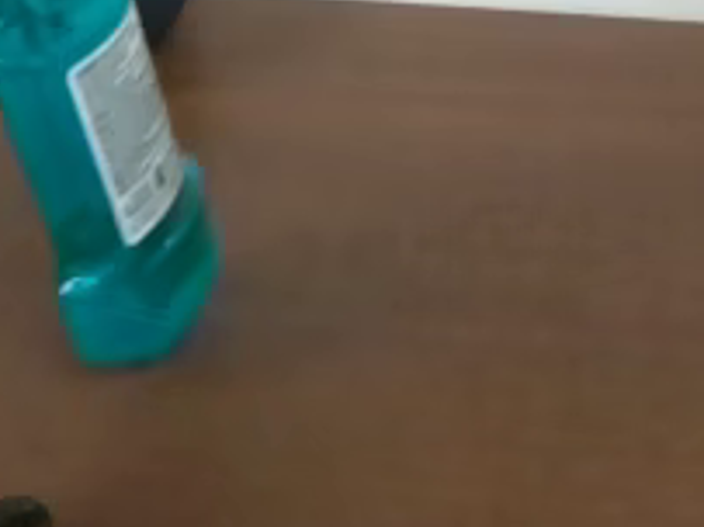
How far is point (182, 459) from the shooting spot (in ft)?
1.159

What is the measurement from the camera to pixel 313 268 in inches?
16.88

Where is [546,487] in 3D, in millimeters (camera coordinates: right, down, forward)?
(57, 65, 329)

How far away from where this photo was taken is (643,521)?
0.316m

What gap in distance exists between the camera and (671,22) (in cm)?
60.1

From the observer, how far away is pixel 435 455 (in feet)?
1.130

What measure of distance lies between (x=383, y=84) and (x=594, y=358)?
0.222m

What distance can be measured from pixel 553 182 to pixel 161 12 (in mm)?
227

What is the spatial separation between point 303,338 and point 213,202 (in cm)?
9.8

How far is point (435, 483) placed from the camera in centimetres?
33.5

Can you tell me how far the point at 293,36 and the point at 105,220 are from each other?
27.6cm

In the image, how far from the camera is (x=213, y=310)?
0.411 metres

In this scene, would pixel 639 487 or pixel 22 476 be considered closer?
pixel 639 487

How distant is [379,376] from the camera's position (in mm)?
376

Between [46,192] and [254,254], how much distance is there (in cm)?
10.8

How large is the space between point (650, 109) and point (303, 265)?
0.193m

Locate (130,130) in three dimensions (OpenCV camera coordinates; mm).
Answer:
(-60, -39, 338)

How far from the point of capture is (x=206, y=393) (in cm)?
37.5

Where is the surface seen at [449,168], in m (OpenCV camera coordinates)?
(0.043, -0.041, 0.483)
